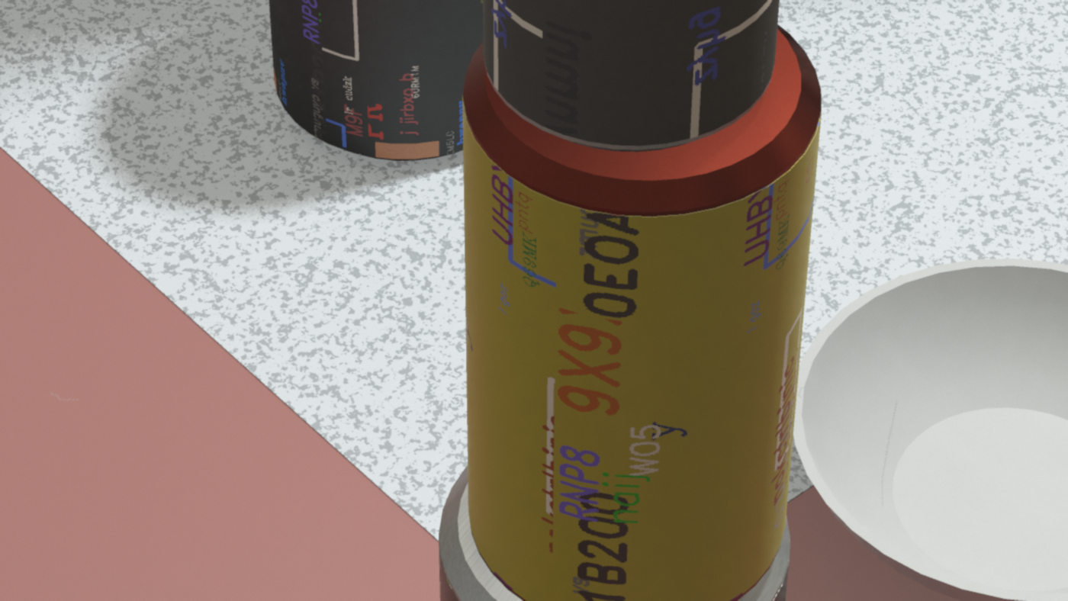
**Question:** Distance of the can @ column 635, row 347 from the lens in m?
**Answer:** 0.585

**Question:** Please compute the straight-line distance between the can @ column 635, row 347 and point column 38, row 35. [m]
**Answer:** 0.471

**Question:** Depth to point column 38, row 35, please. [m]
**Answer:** 1.012

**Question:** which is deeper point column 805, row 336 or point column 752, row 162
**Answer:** point column 805, row 336

